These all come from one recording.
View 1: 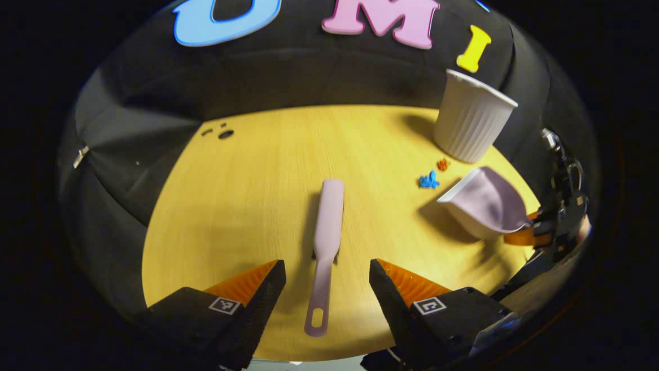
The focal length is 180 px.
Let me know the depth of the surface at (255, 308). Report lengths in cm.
Its depth is about 6.8 cm.
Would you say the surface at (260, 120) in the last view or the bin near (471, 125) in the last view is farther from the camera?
Probably the surface at (260, 120) in the last view.
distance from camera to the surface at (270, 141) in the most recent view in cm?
It's 40.7 cm away.
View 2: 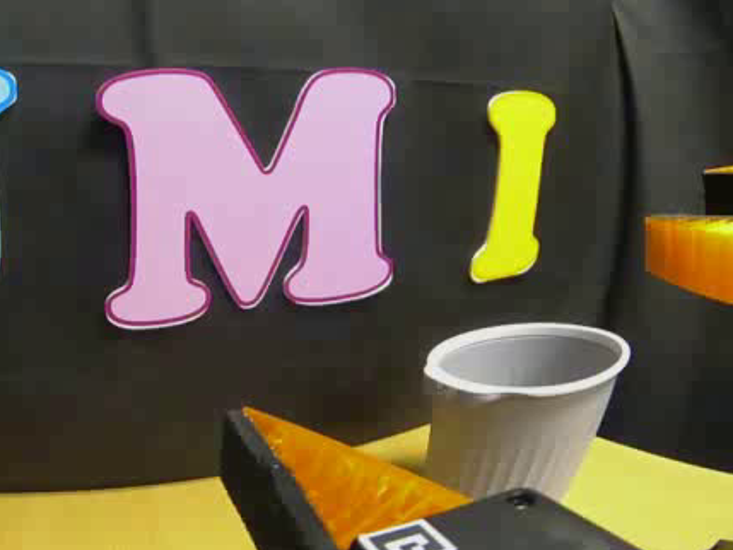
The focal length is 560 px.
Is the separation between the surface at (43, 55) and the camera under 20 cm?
No.
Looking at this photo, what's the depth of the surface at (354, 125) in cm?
I'd say 61.1 cm.
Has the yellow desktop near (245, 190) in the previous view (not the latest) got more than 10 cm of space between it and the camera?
Yes.
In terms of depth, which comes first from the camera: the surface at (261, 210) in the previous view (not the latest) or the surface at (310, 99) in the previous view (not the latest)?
That's the surface at (261, 210) in the previous view (not the latest).
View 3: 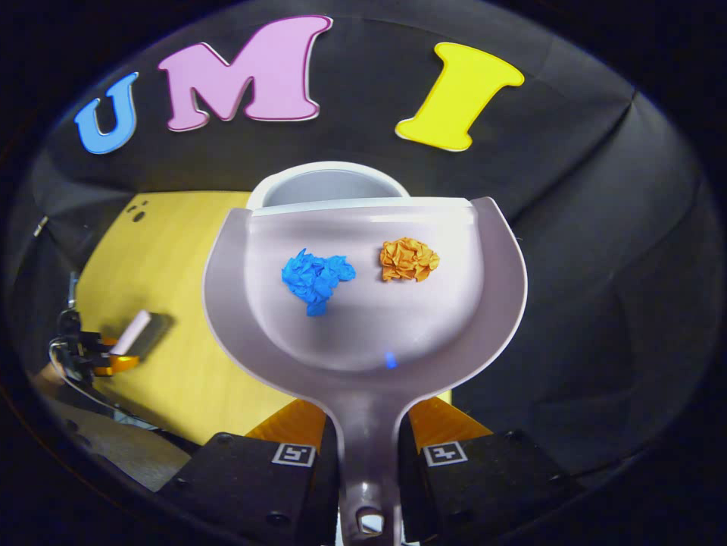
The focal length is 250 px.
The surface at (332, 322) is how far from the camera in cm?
16.3 cm.
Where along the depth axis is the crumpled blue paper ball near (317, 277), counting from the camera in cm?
Its depth is about 17.0 cm.
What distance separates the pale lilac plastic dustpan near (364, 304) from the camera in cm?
16.7 cm or so.
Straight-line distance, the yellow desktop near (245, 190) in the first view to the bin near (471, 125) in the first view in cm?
49.8 cm
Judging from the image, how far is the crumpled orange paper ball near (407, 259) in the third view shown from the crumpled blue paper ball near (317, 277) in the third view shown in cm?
Estimated: 6.5 cm.
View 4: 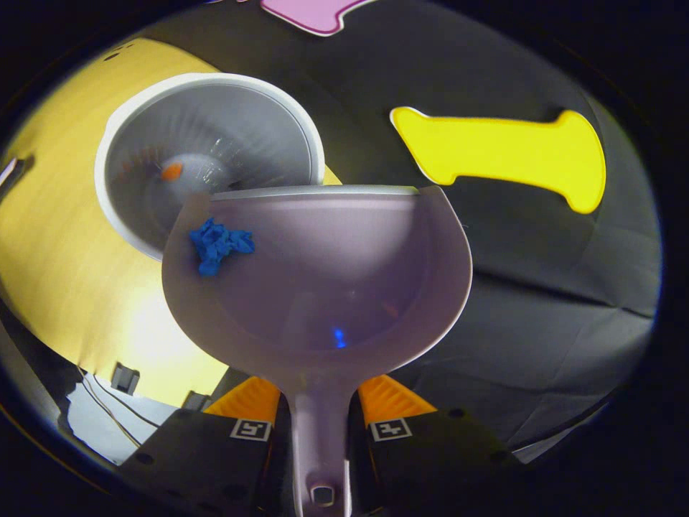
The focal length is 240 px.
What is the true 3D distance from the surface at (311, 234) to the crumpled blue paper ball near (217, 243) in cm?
Roughly 7.2 cm.
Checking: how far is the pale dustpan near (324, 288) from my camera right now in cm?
17.5 cm or so.
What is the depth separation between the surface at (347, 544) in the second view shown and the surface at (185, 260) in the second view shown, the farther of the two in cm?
by 44.7 cm
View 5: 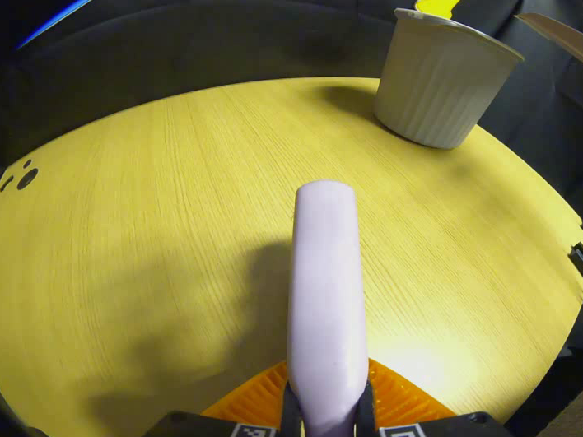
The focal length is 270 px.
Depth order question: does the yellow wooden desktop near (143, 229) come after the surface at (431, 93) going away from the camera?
No.
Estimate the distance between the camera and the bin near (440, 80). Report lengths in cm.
The bin near (440, 80) sits about 27.0 cm away.
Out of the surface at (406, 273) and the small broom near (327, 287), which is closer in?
The small broom near (327, 287) is in front.
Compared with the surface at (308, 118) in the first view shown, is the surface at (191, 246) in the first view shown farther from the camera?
No.
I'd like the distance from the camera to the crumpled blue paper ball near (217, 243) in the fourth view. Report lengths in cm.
The crumpled blue paper ball near (217, 243) in the fourth view sits about 14.9 cm away.
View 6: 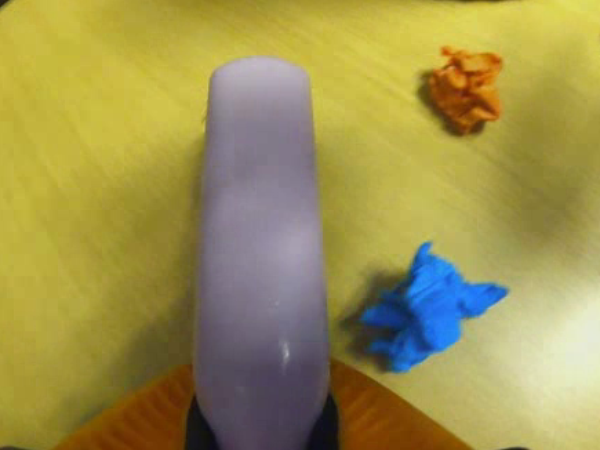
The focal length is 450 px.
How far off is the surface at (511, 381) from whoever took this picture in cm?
Close to 15.7 cm.
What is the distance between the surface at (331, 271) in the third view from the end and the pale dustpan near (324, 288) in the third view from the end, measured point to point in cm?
I'd say 1.6 cm.
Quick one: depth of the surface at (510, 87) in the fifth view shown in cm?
The camera is 49.4 cm from the surface at (510, 87) in the fifth view shown.
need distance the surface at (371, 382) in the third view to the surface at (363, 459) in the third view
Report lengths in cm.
They're about 6.1 cm apart.
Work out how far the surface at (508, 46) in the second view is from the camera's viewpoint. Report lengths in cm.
That's 74.9 cm.
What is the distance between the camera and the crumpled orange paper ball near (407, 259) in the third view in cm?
Maybe 16.6 cm.
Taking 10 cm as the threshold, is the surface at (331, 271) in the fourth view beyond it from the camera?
Yes.
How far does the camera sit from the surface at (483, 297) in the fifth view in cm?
I'd estimate 21.2 cm.
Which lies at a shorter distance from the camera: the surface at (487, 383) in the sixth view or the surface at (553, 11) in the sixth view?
The surface at (487, 383) in the sixth view sits closer.
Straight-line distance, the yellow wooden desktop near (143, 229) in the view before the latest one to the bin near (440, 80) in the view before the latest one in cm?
Roughly 41.2 cm in a straight line.
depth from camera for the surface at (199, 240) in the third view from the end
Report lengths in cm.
Looks like 14.6 cm.
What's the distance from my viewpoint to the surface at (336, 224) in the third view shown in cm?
About 18.1 cm.
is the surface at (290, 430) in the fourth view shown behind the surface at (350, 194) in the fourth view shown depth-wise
No.
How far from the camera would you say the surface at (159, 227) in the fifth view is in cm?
It's about 23.7 cm away.
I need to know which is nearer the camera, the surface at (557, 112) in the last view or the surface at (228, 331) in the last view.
Looks like the surface at (228, 331) in the last view.
